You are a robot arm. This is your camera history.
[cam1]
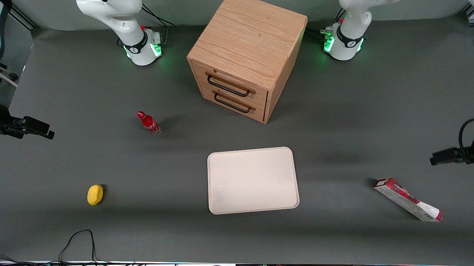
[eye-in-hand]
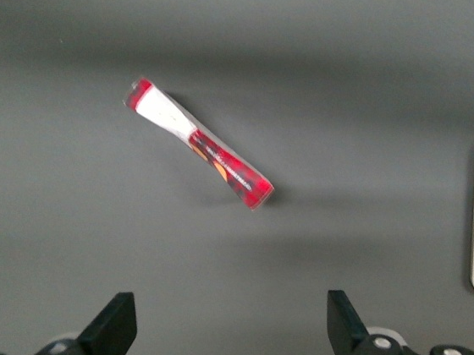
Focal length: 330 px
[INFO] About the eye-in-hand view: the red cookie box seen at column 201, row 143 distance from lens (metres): 0.41
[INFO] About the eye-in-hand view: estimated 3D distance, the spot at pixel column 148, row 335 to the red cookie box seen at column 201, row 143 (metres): 0.35
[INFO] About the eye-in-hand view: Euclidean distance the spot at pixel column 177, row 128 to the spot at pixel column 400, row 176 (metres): 0.35
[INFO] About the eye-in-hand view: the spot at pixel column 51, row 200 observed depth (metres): 0.53
